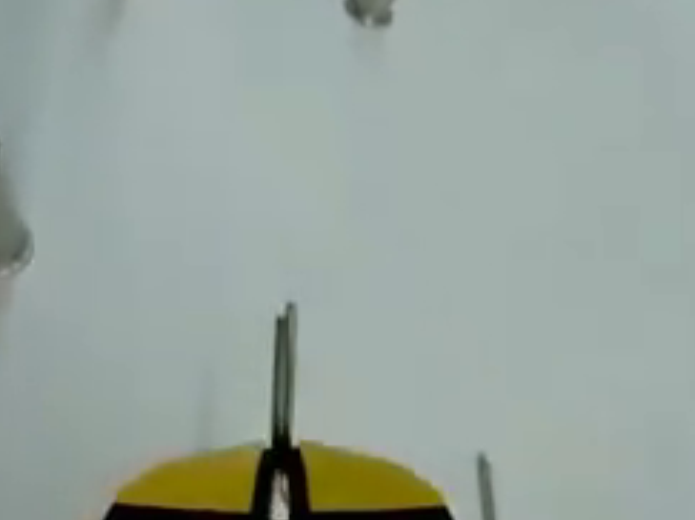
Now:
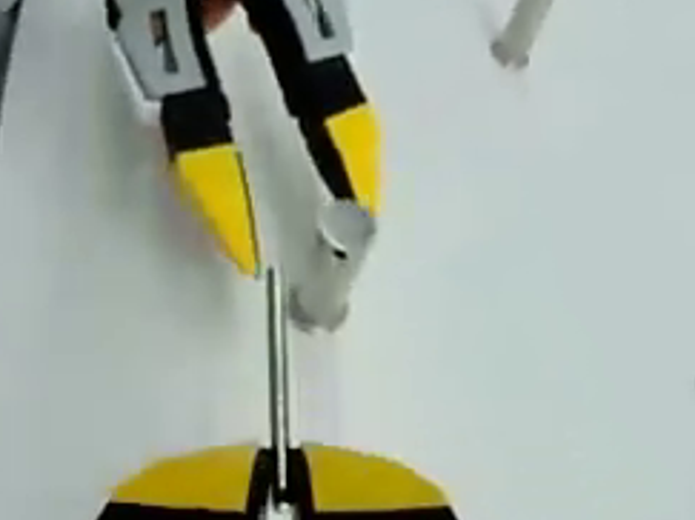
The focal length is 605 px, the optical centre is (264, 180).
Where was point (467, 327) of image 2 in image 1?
[171, 309]
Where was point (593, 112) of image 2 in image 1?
[457, 95]
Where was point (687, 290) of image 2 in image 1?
[511, 335]
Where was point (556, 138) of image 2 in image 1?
[390, 113]
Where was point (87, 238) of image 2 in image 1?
out of view
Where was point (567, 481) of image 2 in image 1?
out of view
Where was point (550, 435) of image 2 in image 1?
hidden
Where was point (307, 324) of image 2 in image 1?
out of view
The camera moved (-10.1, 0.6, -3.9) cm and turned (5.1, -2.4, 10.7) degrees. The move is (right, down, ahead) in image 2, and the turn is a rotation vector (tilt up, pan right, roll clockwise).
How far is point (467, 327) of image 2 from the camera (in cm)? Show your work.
Match in image 1: (171, 309)
Lens distortion: too large to triangulate
Depth ≈ 24.5 cm
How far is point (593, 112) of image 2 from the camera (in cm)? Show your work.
Match in image 1: (457, 95)
Lens distortion: too large to triangulate
Depth ≈ 33.7 cm
